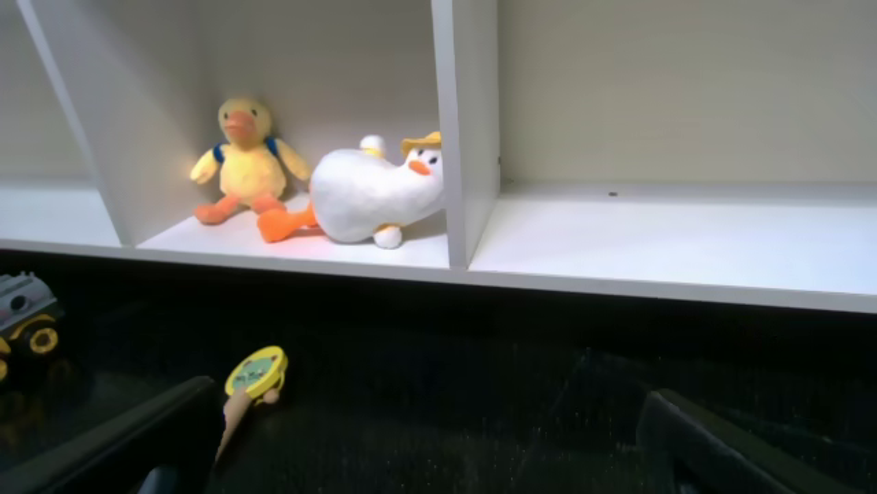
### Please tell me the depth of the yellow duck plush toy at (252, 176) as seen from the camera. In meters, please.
0.455 m

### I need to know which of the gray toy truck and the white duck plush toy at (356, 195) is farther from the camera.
the gray toy truck

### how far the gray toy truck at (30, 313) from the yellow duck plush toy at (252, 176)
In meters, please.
0.228 m

